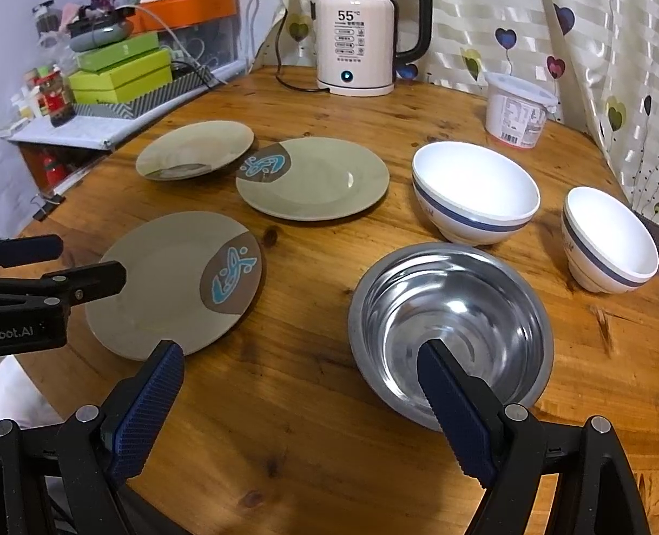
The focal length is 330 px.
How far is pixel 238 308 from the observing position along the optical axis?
21.7cm

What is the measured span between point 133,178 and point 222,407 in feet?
1.043

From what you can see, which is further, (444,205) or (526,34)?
(526,34)

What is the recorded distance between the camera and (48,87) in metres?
0.473

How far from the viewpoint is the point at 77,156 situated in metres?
0.848

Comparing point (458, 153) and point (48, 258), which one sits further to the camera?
point (458, 153)

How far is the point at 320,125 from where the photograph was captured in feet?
1.419

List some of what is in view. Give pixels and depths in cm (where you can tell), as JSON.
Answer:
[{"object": "larger white bowl", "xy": [475, 194], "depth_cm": 28.0}, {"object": "smaller white bowl", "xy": [608, 237]}, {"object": "steel bowl", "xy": [451, 318], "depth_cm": 22.2}]

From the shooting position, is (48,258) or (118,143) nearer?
(48,258)

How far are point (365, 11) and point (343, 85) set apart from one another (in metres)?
0.141

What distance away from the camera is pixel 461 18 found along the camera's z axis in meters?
0.505

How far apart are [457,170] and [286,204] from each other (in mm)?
161

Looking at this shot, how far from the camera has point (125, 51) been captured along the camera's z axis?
0.460m

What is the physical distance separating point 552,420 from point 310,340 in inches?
7.05

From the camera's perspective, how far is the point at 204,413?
0.179 m

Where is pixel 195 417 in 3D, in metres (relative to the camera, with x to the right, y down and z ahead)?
(-0.080, 0.093, 0.177)

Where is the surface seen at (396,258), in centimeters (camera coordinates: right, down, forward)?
(4.3, -0.5, 21.2)

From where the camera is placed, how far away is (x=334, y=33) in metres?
0.450
